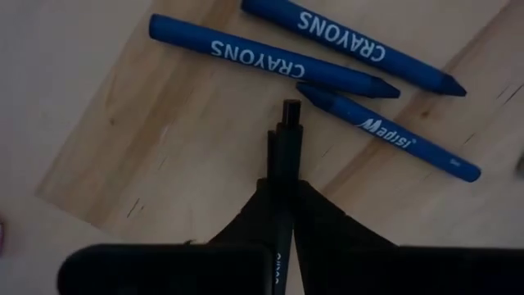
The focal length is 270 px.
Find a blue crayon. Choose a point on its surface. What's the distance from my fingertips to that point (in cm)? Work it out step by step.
Where the fingertips would meet: pixel (288, 196), depth: about 11.0 cm
Blue crayon: pixel (208, 41), depth: about 7.9 cm
Ahead = object depth - fingertip depth = 7.9 - 11.0 = -3.1 cm
Right of the fingertips: about -2.7 cm
Down from the fingertips: about -5.2 cm
Total distance = sqrt(ahead^2 + right^2 + down^2) = sqrt((-3.1)^2 + (-2.7)^2 + (-5.2)^2) = 6.6 cm
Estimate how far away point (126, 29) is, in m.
0.082
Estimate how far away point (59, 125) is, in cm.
9.2
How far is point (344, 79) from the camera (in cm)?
8.8
